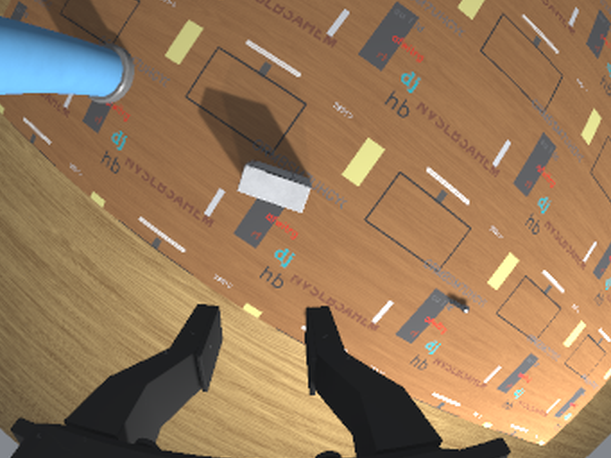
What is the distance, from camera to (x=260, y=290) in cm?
49.7

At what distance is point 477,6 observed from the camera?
0.366 metres

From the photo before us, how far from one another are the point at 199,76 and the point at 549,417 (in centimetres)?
107.6

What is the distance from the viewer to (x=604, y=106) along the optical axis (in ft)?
1.310

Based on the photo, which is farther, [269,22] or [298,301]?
[298,301]

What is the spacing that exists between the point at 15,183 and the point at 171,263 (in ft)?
3.648

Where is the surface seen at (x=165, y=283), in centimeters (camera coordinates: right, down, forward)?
(-68.5, 28.3, 154.5)

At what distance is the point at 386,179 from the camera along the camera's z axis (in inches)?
17.53

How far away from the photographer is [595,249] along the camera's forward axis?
18.81 inches

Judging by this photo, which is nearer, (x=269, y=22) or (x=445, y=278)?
(x=269, y=22)

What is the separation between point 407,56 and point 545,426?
952 mm

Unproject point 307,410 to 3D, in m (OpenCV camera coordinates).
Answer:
(0.017, 1.074, 1.779)

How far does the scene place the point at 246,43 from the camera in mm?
393

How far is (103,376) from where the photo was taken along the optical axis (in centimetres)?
177.8

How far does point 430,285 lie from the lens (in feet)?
1.615

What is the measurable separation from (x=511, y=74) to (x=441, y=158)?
0.178m
